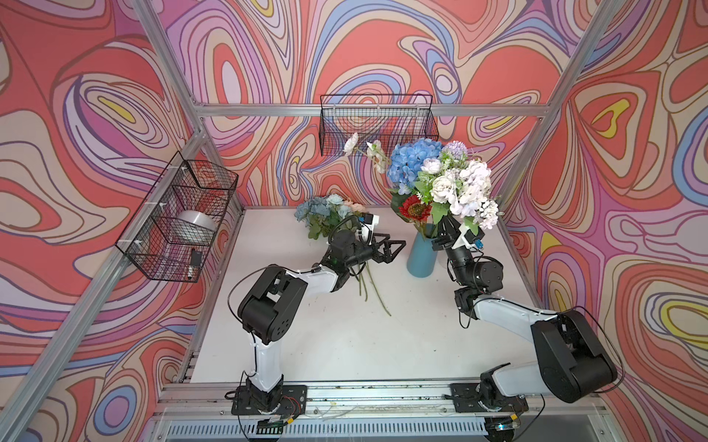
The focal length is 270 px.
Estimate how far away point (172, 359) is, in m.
0.803
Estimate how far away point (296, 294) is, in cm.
51.6
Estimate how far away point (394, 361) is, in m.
0.821
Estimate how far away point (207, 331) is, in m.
0.875
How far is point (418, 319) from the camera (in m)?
0.916
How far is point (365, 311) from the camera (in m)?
0.925
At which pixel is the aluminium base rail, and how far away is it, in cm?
(369, 406), 73.8 cm
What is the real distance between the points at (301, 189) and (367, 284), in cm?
53.1
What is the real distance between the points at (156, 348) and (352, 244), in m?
0.621
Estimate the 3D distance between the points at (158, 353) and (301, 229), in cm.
59.5
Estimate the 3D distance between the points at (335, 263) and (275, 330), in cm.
29.4
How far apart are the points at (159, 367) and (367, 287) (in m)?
0.654
